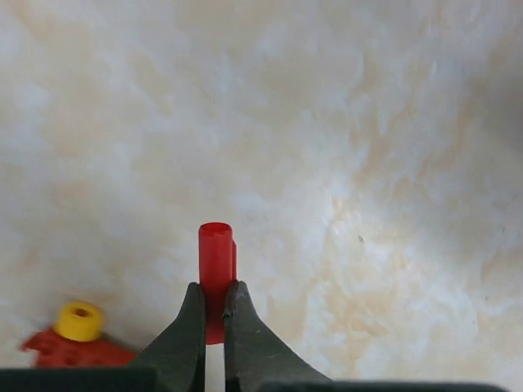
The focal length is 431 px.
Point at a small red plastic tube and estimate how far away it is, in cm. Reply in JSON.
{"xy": [216, 259], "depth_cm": 13.7}
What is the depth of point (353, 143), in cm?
24.1
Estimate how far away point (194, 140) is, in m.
0.25
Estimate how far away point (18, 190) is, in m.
0.27
